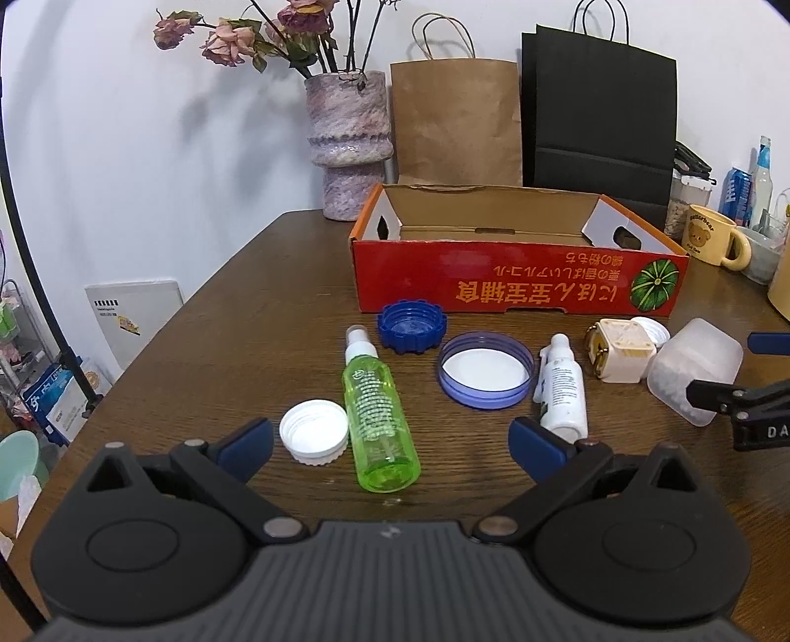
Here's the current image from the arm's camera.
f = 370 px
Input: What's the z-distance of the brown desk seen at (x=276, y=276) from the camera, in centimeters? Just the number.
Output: 41.7
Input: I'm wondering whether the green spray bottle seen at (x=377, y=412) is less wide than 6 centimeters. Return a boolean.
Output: True
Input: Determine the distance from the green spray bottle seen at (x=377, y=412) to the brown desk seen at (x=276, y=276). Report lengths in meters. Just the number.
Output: 0.278
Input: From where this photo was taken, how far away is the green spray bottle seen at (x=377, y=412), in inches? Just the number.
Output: 7.7
